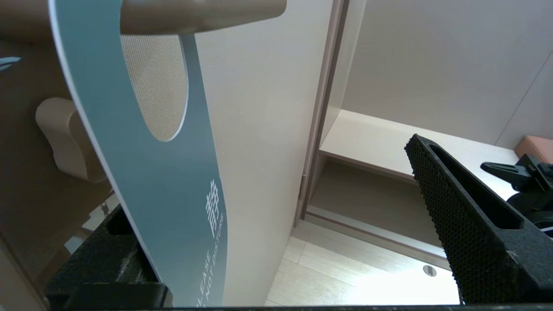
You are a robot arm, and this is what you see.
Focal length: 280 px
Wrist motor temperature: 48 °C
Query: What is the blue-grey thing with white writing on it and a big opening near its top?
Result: It looks like a hanging door sign or tag.
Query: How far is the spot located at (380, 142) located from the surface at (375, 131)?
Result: around 7.2 centimetres
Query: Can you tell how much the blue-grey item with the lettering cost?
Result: No, the photo doesn't show what it cost.
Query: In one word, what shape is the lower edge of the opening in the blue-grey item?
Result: Curved
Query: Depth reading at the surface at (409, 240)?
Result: around 117.9 centimetres
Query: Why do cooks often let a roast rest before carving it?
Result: Resting helps the meat hold on to more of its juices when it's cut.
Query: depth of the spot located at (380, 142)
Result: around 118.8 centimetres
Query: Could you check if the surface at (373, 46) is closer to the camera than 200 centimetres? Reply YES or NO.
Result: YES
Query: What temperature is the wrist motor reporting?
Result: The wrist motor is reporting 48 °C.
